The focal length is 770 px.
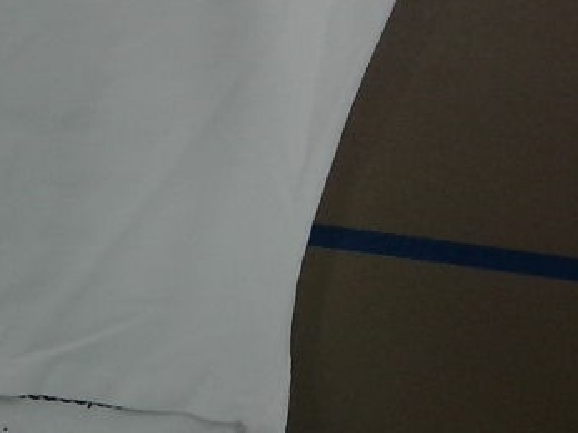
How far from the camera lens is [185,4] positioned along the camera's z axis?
32.7cm

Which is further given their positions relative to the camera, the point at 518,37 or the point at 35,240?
the point at 518,37

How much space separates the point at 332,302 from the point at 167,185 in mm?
87

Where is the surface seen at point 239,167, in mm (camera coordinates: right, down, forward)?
(-21, -21, 328)

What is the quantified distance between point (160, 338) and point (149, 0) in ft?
0.47

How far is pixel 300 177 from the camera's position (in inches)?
13.08

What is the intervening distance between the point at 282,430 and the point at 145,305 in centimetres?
7.7

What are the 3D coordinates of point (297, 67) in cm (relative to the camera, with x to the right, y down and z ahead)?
(0.3, -6.4, 33.2)

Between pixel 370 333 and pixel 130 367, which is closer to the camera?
pixel 130 367

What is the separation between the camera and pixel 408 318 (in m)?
0.34

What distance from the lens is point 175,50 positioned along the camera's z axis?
1.069 ft

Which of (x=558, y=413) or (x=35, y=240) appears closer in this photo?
(x=35, y=240)

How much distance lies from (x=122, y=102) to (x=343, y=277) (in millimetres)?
122

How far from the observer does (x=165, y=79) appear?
0.33 metres

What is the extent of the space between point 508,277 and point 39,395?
20.8 cm

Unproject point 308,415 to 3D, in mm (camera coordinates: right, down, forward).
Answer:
(8, 86, 338)

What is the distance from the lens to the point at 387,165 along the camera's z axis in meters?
0.34

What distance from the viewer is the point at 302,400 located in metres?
0.34

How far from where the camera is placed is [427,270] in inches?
13.51

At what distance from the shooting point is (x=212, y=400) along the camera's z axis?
32.3 centimetres
